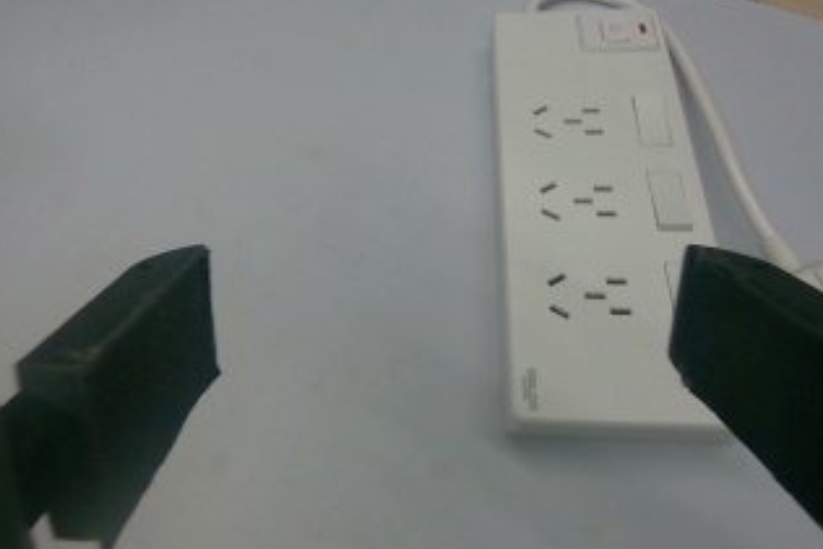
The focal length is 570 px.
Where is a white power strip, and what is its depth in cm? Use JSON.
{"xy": [602, 193], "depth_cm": 24.4}
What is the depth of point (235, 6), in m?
0.361
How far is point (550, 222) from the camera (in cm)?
24.0
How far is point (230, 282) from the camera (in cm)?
26.5
